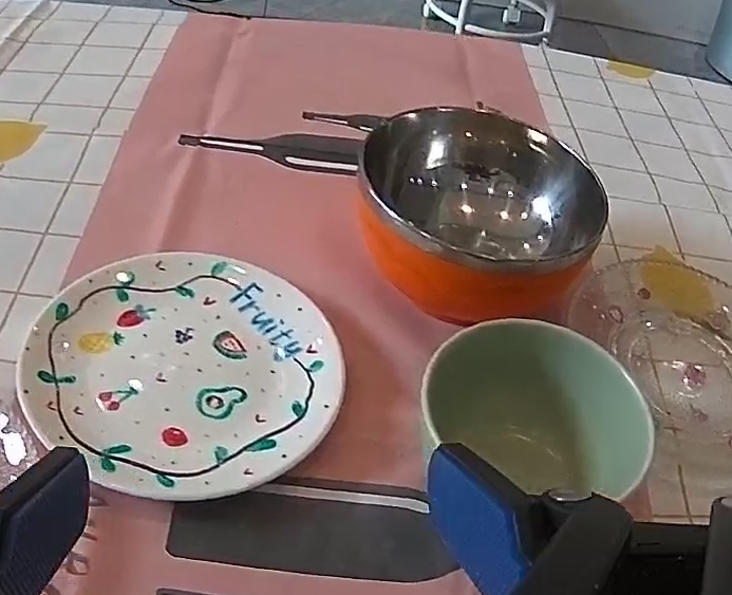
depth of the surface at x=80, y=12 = 24 inches
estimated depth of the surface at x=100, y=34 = 23 inches
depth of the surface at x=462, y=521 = 5 inches
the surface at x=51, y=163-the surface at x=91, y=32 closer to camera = The surface at x=51, y=163
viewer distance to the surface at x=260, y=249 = 16 inches
